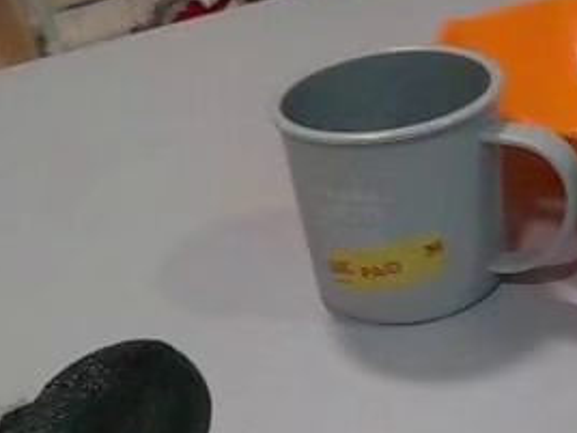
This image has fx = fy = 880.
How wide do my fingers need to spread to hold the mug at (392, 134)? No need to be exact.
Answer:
approx. 9cm
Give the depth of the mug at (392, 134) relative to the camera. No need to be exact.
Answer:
approx. 27cm
